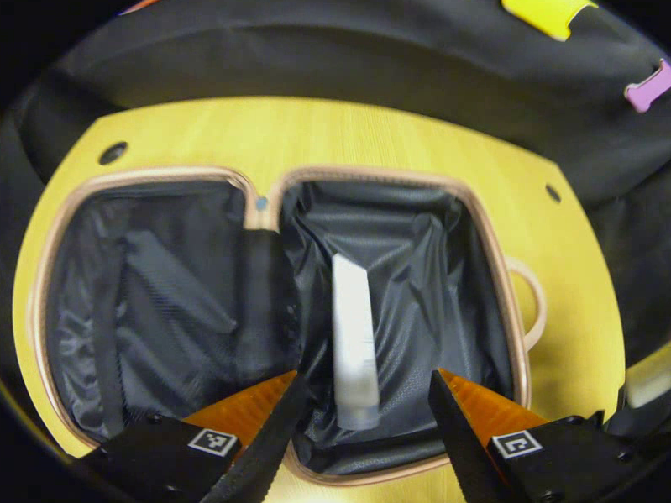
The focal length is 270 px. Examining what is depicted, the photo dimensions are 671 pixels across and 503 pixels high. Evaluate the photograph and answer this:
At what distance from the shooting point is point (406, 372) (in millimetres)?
216

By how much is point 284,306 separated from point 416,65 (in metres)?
0.392

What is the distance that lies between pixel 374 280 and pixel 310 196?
4.39 inches

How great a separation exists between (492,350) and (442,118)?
430 mm

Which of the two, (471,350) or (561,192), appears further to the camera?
(561,192)

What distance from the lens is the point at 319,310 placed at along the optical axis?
0.234m

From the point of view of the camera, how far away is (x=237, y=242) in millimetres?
192

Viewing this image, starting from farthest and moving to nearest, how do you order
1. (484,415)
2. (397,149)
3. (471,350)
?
1. (397,149)
2. (471,350)
3. (484,415)

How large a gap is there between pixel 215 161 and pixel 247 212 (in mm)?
160

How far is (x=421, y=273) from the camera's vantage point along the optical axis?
0.263m

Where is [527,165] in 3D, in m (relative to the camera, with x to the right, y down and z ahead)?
(0.404, -0.224, 0.437)

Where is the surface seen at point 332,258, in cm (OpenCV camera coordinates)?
(-0.3, 0.7, 25.1)

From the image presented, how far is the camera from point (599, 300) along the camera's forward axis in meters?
0.338

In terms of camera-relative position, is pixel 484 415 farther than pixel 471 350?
No

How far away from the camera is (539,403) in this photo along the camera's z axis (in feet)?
0.767

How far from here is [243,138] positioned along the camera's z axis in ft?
1.041

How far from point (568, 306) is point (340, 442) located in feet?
1.373

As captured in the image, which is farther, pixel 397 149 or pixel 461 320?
pixel 397 149

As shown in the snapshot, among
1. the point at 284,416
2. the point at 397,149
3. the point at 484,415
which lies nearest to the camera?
the point at 484,415

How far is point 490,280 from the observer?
0.741 ft

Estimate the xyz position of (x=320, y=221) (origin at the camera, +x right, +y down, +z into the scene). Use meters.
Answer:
(-0.016, -0.036, 0.274)

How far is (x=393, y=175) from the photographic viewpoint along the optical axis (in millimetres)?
259

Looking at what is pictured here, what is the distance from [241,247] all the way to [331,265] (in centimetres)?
9.2
